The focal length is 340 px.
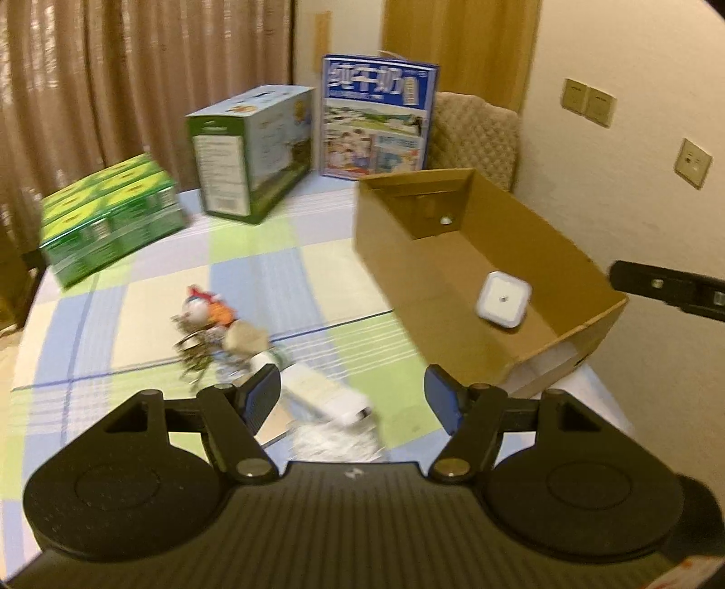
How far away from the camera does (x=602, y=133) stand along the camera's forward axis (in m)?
0.63

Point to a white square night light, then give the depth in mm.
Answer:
(503, 299), 421 mm

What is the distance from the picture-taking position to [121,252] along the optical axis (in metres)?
0.48

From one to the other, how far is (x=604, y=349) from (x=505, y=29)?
94.2 cm

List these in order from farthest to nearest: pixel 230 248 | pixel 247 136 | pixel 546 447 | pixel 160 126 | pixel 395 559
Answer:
pixel 160 126
pixel 230 248
pixel 247 136
pixel 546 447
pixel 395 559

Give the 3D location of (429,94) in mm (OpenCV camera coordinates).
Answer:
(142, -362, 553)

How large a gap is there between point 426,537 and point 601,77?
3.259 ft

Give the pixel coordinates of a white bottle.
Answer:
(326, 394)

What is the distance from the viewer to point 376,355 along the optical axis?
397 mm

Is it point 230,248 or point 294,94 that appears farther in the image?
point 294,94

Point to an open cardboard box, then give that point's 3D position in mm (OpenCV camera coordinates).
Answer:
(453, 290), at (90, 3, 295)

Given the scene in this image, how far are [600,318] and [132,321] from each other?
1.885ft

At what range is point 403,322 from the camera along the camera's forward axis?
42.5cm

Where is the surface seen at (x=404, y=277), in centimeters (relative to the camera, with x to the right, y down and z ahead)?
(5.9, -1.1, 38.8)

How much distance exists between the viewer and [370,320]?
0.44 meters

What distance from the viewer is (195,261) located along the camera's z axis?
1.649 ft

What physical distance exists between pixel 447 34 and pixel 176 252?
76.3 cm

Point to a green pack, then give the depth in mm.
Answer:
(109, 218), 436 mm

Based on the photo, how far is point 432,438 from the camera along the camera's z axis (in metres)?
0.32

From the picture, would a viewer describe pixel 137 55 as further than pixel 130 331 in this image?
Yes

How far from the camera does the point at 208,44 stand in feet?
3.37
